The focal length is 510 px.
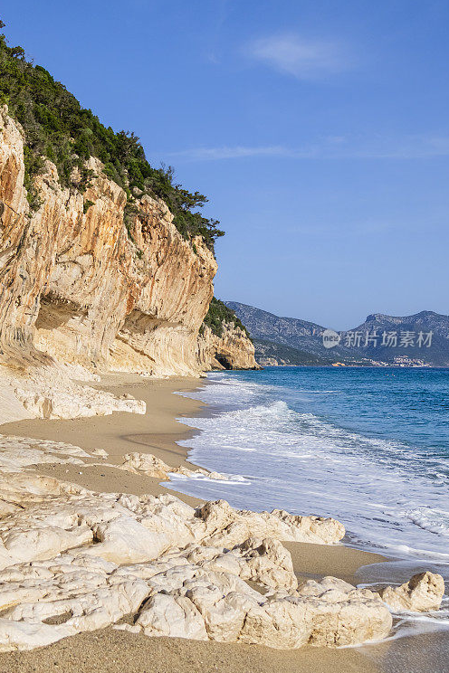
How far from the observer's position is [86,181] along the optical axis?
24818mm

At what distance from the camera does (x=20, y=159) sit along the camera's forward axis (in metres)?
14.4

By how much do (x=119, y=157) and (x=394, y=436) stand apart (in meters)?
29.8

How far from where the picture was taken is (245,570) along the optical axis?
4040 mm

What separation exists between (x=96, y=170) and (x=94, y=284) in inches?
230

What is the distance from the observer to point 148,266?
1508 inches

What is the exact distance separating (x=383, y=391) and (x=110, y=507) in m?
41.5

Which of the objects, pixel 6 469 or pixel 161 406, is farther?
pixel 161 406

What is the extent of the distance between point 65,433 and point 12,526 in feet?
20.1

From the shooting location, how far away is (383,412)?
23.9 metres

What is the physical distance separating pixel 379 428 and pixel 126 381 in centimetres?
1521

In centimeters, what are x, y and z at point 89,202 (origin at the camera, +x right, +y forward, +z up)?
(-661, 2495, 657)

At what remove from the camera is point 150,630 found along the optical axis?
9.84ft

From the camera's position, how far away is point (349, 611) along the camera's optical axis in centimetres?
358

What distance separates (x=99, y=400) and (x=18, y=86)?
14.0m

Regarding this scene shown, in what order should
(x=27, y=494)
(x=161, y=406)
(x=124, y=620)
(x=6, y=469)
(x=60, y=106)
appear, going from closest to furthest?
(x=124, y=620), (x=27, y=494), (x=6, y=469), (x=161, y=406), (x=60, y=106)

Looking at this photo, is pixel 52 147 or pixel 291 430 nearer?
pixel 291 430

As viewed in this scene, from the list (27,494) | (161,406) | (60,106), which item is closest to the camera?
(27,494)

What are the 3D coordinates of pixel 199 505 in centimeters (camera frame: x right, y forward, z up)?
(-30, 612, -203)

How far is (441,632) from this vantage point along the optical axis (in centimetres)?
376

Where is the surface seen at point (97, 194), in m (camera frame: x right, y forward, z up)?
(-6.31, 25.35, 7.07)

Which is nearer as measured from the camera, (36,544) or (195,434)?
(36,544)

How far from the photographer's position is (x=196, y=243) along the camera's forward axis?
1943 inches
